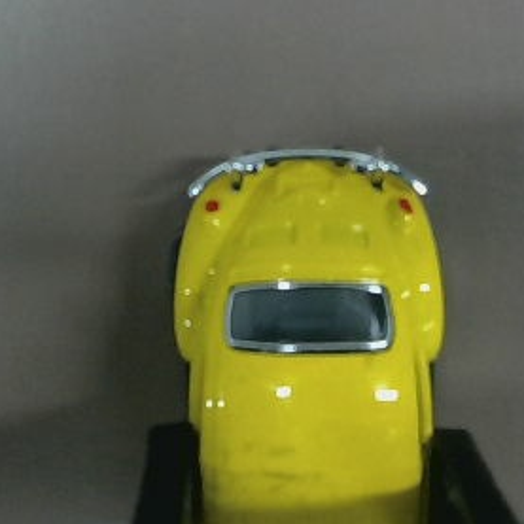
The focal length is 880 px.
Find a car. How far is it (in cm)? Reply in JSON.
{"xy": [307, 307], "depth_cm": 13.8}
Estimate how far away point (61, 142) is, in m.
0.170
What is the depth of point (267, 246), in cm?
14.3
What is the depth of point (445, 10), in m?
0.161
